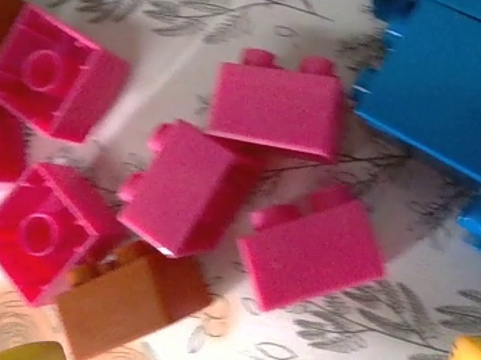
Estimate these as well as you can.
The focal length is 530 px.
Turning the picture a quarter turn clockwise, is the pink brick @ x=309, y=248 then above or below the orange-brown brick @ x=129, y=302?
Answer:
Below.
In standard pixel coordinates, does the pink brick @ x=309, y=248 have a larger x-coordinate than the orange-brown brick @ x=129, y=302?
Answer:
Yes.
